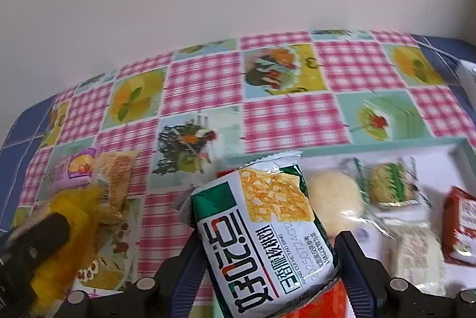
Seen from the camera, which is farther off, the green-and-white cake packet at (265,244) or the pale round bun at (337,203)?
pale round bun
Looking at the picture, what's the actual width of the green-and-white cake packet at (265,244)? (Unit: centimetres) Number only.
5.0
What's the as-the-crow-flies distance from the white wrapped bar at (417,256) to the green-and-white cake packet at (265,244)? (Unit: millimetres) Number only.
169
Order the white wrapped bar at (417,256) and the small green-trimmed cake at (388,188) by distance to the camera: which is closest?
white wrapped bar
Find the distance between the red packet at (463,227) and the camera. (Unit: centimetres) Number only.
18.8
